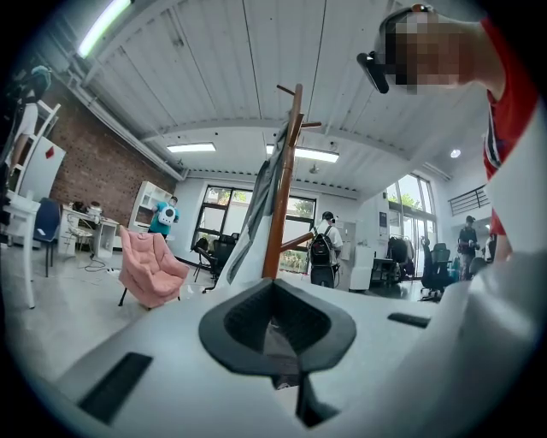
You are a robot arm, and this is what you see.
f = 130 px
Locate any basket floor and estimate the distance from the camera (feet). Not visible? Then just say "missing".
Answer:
missing
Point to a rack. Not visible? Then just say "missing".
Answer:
x=282, y=196
